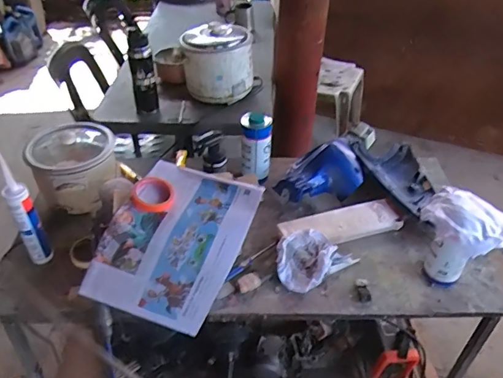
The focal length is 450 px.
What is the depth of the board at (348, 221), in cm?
117.7
